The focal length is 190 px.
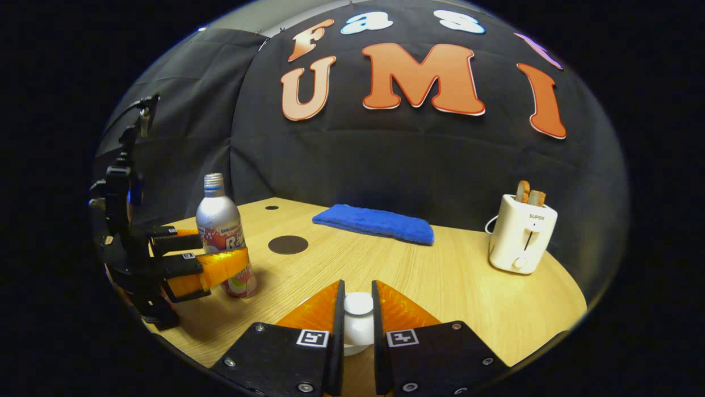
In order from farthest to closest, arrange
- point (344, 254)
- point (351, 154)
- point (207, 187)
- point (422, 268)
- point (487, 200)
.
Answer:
1. point (351, 154)
2. point (487, 200)
3. point (344, 254)
4. point (422, 268)
5. point (207, 187)

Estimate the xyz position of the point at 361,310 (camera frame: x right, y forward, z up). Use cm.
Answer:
(0.6, 10.1, -8.7)

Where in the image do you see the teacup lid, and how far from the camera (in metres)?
(358, 304), 0.109 metres

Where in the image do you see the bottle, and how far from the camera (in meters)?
(222, 236), 0.178 meters

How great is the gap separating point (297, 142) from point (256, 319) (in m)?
0.667

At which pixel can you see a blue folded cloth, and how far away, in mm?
[377,223], 508 mm

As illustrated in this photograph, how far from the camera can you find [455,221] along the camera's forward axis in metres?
0.495

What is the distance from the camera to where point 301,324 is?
0.078 m

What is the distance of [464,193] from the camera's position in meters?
0.451

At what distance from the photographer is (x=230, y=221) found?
18.7cm

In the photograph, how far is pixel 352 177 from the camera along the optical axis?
0.607m

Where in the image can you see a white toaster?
(520, 233)

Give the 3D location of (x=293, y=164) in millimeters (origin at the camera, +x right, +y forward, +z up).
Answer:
(-246, 711, 161)

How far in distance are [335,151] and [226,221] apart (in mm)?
481

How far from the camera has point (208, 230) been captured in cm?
16.8

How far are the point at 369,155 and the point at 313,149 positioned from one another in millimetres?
221

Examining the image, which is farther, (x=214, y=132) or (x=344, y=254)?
(x=214, y=132)

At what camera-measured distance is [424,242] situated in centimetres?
41.8

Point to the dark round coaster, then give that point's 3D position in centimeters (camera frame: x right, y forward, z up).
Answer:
(288, 245), at (-15.6, 40.3, -12.6)

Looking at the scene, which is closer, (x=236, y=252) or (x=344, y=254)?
(x=236, y=252)

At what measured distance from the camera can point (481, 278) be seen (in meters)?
0.251

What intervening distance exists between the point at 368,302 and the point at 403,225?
0.409 m
